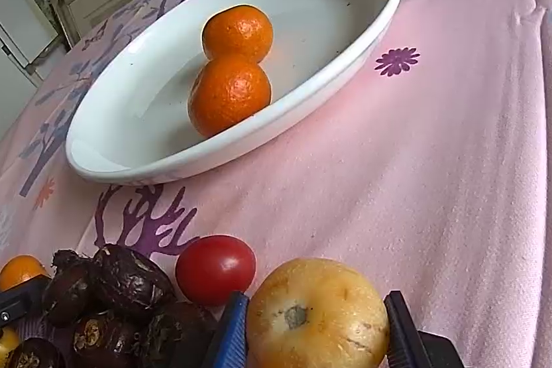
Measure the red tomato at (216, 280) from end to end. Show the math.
Physical size ≈ 2.8 cm
Edge pixels: (216, 235), (216, 307)
Apparent size = 307 − 235 = 72 px
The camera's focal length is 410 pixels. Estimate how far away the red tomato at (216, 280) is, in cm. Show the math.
Distance = focal length × physical size / apparent size = 410 × 2.8 / 72 = 15.9 cm
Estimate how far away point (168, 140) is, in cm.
24.3
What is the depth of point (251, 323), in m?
0.112
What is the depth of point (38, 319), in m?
0.208
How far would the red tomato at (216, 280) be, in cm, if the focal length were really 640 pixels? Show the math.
Distance = focal length × physical size / apparent size = 640 × 2.8 / 72 = 24.9 cm
